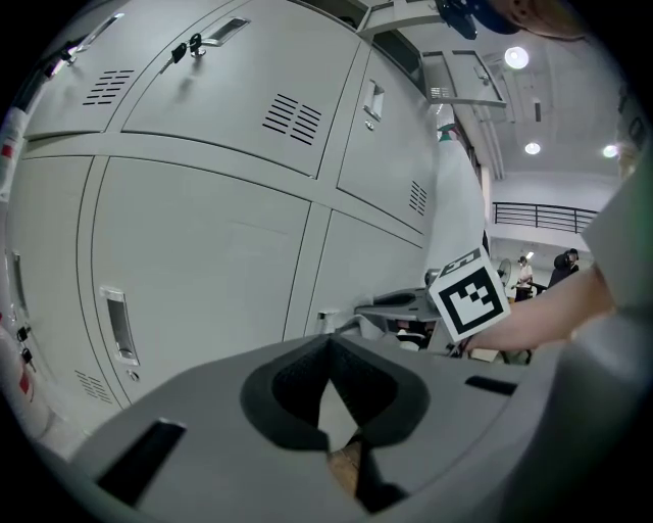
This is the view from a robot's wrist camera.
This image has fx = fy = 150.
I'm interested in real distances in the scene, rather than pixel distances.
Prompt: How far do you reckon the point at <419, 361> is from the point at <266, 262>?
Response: Around 16.6 cm.

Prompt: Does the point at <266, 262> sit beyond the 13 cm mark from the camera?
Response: Yes.

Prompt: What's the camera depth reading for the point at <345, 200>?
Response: Around 21.0 cm.

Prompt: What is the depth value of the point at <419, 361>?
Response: Around 6.4 cm.

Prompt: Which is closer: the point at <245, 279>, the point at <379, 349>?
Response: The point at <379, 349>.

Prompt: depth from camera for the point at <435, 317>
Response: Around 13.3 cm.

